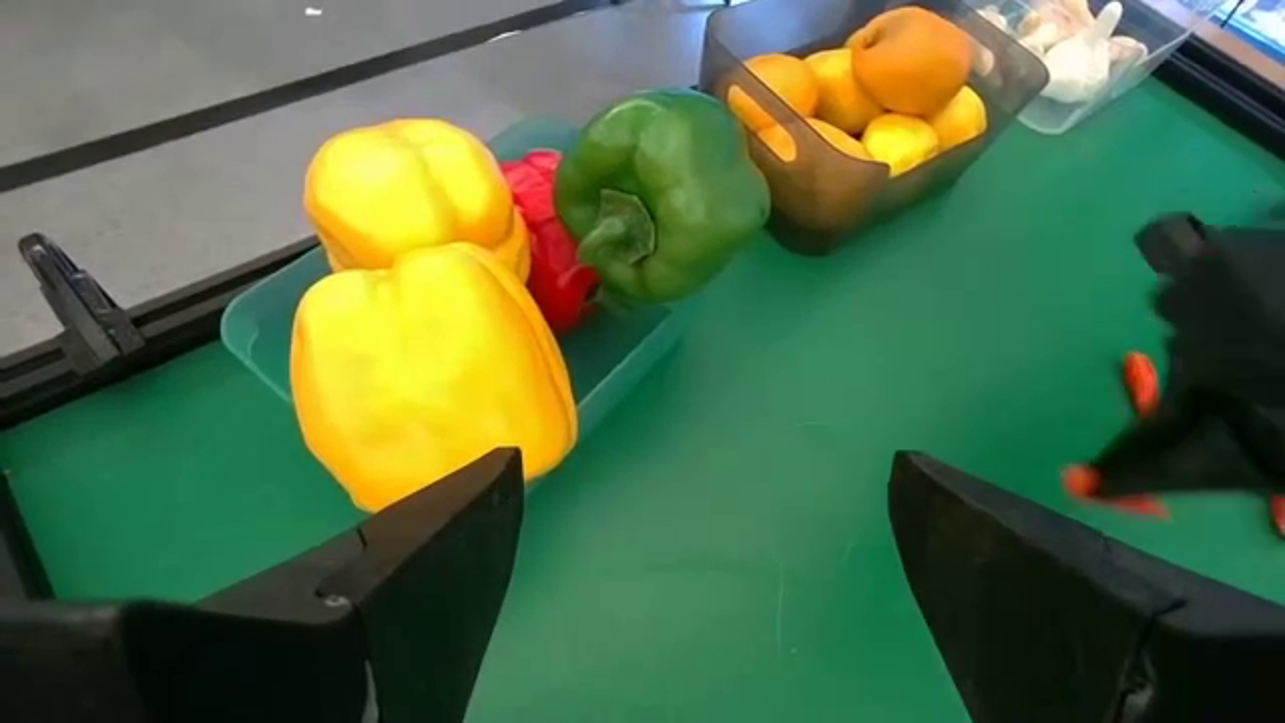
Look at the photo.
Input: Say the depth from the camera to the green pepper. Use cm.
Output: approx. 22.5 centimetres
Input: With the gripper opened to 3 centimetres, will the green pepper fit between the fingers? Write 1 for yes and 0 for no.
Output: 0
